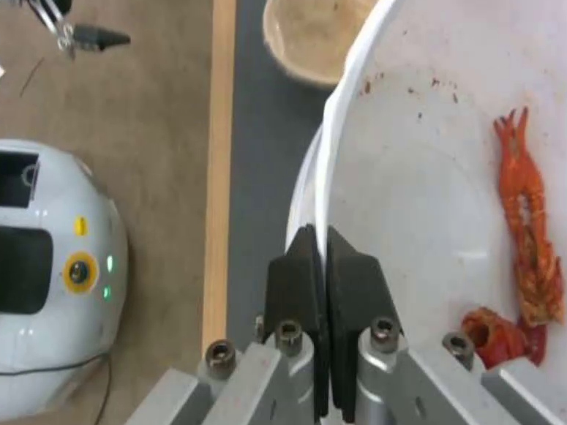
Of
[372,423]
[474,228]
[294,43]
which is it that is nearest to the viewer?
[372,423]

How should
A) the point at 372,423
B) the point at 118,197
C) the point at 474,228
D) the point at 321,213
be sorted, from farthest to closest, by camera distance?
the point at 118,197 → the point at 474,228 → the point at 321,213 → the point at 372,423

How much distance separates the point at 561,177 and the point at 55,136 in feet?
4.761

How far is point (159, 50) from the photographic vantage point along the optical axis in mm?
1368

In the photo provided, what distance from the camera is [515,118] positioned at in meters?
0.199

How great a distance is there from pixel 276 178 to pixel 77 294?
71.4 centimetres

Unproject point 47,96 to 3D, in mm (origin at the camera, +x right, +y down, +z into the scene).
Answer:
(-849, -314, 1277)

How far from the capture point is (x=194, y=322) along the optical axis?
4.166 ft

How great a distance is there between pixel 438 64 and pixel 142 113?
130.8 centimetres

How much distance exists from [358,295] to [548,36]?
161 millimetres

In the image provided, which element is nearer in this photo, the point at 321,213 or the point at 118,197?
the point at 321,213

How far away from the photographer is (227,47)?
21.10 inches

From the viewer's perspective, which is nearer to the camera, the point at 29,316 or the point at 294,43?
the point at 294,43

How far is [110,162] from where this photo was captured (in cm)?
127.9

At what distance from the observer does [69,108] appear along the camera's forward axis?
1282 mm

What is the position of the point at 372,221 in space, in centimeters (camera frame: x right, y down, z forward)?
(4.6, 0.4, 18.2)

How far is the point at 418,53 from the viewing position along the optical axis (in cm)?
17.8

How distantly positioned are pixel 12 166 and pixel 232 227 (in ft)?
2.910

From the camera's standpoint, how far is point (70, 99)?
4.221 feet

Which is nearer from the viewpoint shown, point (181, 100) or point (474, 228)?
point (474, 228)

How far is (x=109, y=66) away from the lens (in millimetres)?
1325

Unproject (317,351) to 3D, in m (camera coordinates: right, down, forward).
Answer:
(0.009, 0.028, 0.096)

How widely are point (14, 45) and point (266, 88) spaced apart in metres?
1.253
